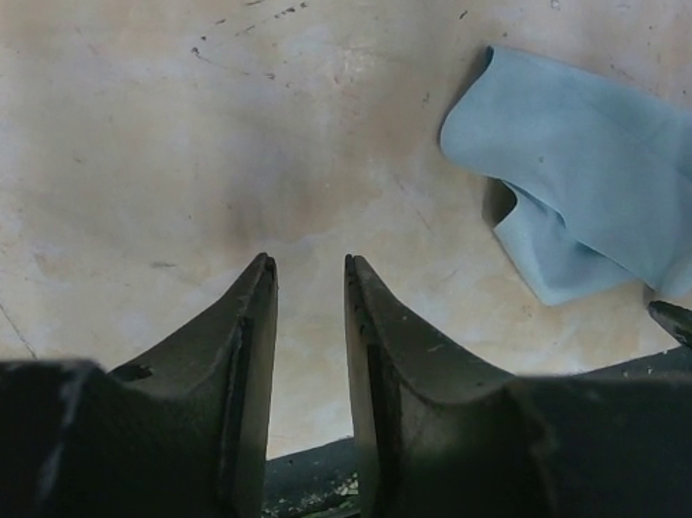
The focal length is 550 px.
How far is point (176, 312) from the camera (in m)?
0.156
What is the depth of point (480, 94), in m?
0.168
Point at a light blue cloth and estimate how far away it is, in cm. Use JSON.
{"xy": [626, 181], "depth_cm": 18.8}
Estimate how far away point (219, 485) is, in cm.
6.3
